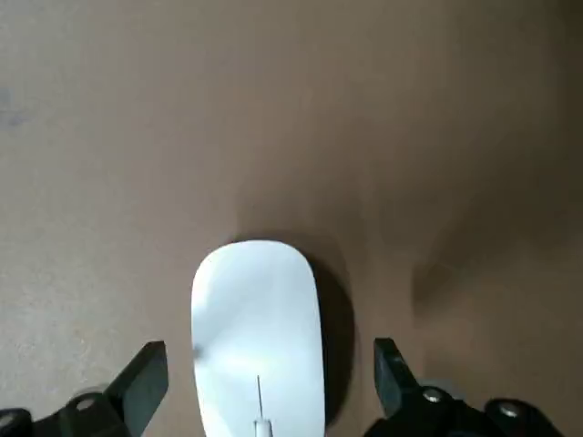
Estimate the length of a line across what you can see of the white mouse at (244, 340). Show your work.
True span ≈ 5.6 cm
Edges: (192, 343), (320, 336)
Span in the image = √((320 − 192)² + (343 − 336)²) = 128 px
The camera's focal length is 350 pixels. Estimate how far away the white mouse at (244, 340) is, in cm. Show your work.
Depth = focal length × true span / span in the image = 350 × 5.6 / 128 = 15.3 cm
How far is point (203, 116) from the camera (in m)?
0.164
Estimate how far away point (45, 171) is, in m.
0.167
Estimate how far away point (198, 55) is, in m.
0.161
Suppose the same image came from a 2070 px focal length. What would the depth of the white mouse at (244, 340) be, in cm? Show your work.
Depth = focal length × true span / span in the image = 2070 × 5.6 / 128 = 90.6 cm
